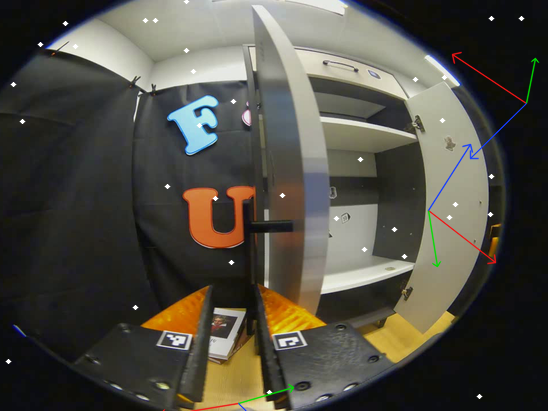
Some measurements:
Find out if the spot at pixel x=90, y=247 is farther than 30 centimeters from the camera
Yep
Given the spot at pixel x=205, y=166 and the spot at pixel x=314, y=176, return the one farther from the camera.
The spot at pixel x=205, y=166
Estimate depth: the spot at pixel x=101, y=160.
About 44.0 centimeters
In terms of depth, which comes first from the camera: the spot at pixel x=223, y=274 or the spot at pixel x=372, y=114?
The spot at pixel x=372, y=114
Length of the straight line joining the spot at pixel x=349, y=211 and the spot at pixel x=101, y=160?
About 94.8 centimeters
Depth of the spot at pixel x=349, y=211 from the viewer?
About 60.0 centimeters
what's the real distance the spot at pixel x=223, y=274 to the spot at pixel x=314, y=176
About 77.1 centimeters
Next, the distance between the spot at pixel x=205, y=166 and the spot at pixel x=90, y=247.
About 60.4 centimeters
